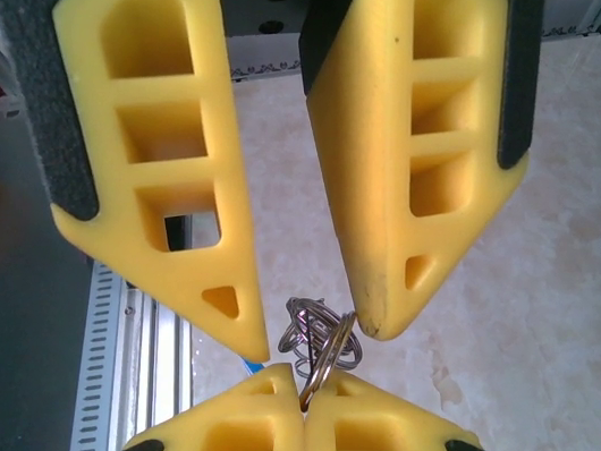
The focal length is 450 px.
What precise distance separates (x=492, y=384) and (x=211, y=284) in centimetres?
49.3

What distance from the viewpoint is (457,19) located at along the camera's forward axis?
0.226ft

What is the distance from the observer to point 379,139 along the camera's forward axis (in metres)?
0.070

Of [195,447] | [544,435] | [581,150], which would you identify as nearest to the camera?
[195,447]

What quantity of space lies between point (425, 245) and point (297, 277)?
48.7 centimetres

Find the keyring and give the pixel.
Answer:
(324,335)

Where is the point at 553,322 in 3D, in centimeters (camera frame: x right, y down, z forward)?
(29.1, 11.1, 50.7)

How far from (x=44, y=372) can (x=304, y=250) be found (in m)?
0.337

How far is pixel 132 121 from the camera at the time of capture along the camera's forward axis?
63 millimetres

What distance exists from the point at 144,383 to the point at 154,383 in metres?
0.012

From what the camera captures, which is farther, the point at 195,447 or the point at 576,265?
the point at 576,265

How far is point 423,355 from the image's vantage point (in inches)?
19.63

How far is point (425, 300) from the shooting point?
77mm

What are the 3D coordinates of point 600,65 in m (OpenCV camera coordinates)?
(0.485, -0.260, 0.709)

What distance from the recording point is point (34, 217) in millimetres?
626

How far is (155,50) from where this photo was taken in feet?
0.222

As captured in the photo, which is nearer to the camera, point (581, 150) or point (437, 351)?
point (437, 351)

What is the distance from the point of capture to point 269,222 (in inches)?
23.55
